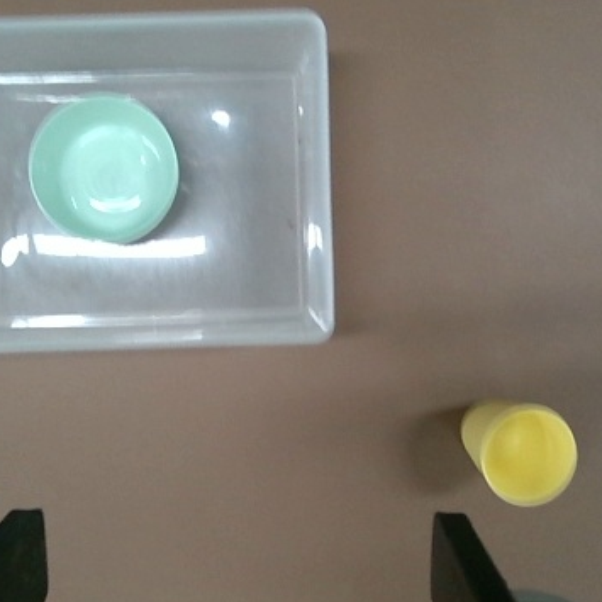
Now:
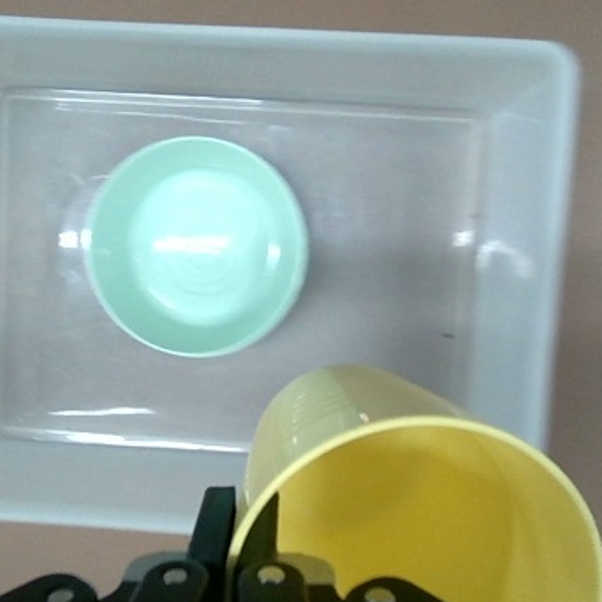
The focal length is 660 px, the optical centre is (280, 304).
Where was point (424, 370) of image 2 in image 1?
[276, 251]
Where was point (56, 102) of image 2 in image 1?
[0, 85]
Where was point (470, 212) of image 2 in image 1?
[297, 140]
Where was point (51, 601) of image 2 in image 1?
on the gripper
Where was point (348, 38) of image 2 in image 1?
[183, 20]
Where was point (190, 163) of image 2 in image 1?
[99, 119]
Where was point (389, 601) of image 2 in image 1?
on the gripper
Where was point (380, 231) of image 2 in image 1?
[236, 156]
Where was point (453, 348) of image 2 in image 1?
[294, 234]
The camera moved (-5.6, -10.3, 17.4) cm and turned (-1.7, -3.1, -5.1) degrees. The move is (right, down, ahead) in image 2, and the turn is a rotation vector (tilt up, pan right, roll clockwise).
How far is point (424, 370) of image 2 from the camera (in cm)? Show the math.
Match in image 1: (276, 251)
Lens distortion: small
Corrected for the turn = (276, 251) rotated by (1.7, 3.1, 5.1) degrees = (317, 233)
Disparity in y = 233 − 370 = -137 px
Pixels from centre = 233 − 304 = -71 px
Depth = (focal length × move down − pixels from centre × move ahead) ÷ disparity = (660 × (-10.3) − (-71) × 17.4) ÷ (-137) = (-6798 − (-1235.4)) ÷ (-137) = -5562.6 ÷ (-137) = 40.6 cm
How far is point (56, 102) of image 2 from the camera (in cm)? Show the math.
Match in image 1: (0, 85)
Lens distortion: small
Corrected for the turn = (0, 85) rotated by (1.7, 3.1, 5.1) degrees = (59, 45)
Disparity in y = 45 − 102 = -57 px
Pixels from centre = 45 − 304 = -259 px
Depth = (focal length × move down − pixels from centre × move ahead) ÷ disparity = (660 × (-10.3) − (-259) × 17.4) ÷ (-57) = (-6798 − (-4506.6)) ÷ (-57) = -2291.4 ÷ (-57) = 40.2 cm
